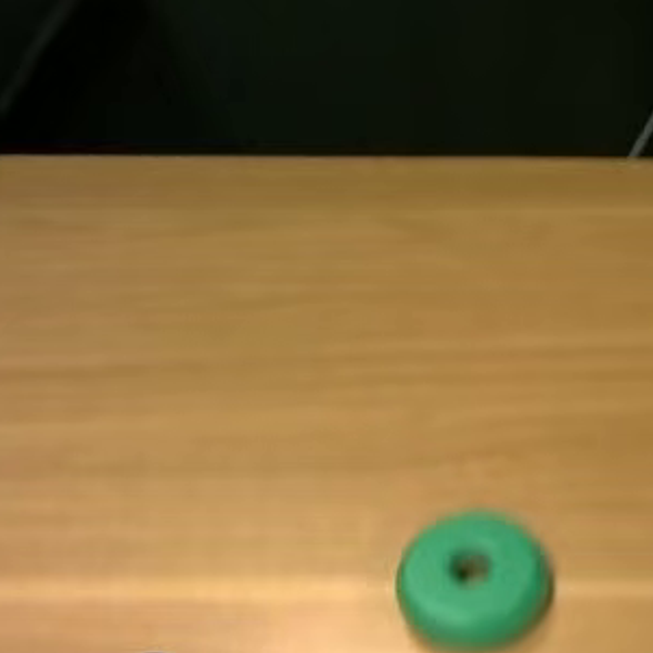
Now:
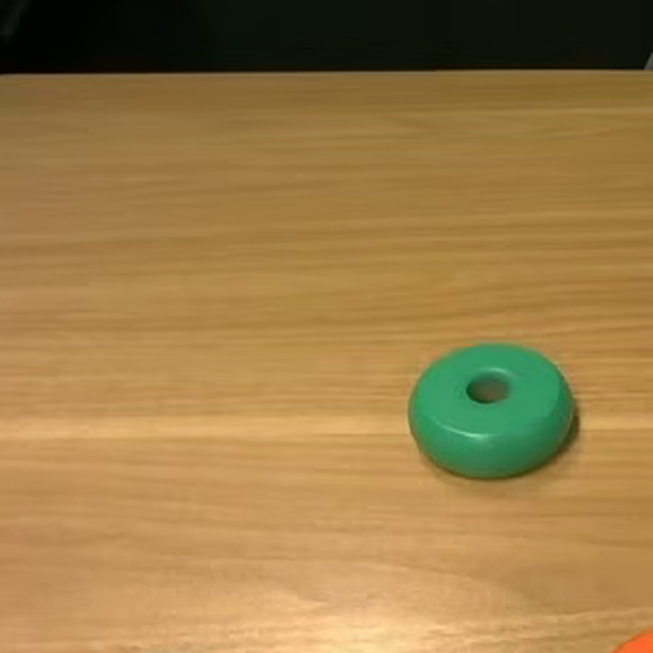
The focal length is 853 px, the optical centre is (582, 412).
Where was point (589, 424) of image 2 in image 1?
[563, 590]
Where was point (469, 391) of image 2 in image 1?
[452, 566]
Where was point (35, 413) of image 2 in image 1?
[45, 569]
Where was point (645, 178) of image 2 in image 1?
[625, 297]
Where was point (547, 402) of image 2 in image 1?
[525, 577]
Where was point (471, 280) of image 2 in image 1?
[455, 419]
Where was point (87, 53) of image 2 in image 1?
[83, 131]
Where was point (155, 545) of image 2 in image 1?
out of view
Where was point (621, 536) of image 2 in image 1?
out of view
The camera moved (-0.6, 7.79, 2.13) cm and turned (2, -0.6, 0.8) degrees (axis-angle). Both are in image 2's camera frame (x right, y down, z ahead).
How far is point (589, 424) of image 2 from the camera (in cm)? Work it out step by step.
Same point in image 1: (563, 590)
Lens distortion: small
With the camera's turn undone = (563, 590) rotated by (-2, 0.6, -0.8) degrees = (575, 621)
Shift in y = 621 - 424 = 197 px
Pixels from centre = 621 - 412 = 209 px
Depth = (focal length * move down - pixels from centre * move ahead) / shift = (853 * 7.79 - 209 * 2.13) / 197 = (6644.87 - 445.17) / 197 = 6199.7 / 197 = 31.5 cm
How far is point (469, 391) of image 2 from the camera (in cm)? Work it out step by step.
Same point in image 1: (452, 566)
Lens distortion: small
With the camera's turn undone = (452, 566) rotated by (-2, 0.6, -0.8) degrees = (463, 598)
Shift in y = 598 - 391 = 207 px
Pixels from centre = 598 - 412 = 186 px
Depth = (focal length * move down - pixels from centre * move ahead) / shift = (853 * 7.79 - 186 * 2.13) / 207 = (6644.87 - 396.18) / 207 = 6248.69 / 207 = 30.2 cm
